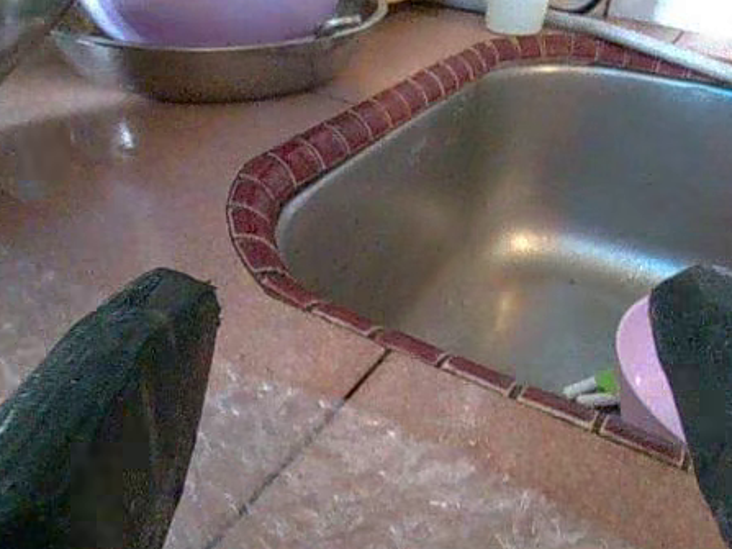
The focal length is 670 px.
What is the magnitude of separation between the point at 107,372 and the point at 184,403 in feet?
0.060

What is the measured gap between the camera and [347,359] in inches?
6.31

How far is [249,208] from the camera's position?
22.5 cm

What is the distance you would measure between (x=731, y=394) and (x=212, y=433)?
0.327ft

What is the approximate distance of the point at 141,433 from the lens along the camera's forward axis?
7.2 centimetres

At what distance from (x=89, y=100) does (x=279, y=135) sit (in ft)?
0.324

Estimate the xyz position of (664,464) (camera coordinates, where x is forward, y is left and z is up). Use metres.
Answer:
(0.136, -0.062, -0.039)

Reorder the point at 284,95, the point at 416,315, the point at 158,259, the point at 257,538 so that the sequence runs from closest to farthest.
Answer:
the point at 257,538 < the point at 158,259 < the point at 284,95 < the point at 416,315

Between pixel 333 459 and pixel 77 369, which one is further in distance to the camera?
pixel 333 459

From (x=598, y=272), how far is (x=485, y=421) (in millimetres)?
310

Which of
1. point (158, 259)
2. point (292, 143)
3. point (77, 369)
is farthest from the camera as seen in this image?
point (292, 143)

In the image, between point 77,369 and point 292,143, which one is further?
point 292,143

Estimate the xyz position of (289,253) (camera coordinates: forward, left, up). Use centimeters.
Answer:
(24.6, 2.9, 0.8)

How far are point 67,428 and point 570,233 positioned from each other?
1.342 feet

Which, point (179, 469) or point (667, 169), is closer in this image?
point (179, 469)

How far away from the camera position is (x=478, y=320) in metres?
0.396

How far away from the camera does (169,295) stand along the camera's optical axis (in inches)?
3.36

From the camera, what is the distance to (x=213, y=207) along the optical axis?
0.727 feet

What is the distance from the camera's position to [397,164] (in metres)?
0.325

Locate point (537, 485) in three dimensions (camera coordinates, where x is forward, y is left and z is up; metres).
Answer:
(0.130, -0.034, -0.041)

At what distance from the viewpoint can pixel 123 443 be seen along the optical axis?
0.068 metres

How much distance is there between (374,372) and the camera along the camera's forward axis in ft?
0.514

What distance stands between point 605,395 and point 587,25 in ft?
0.763
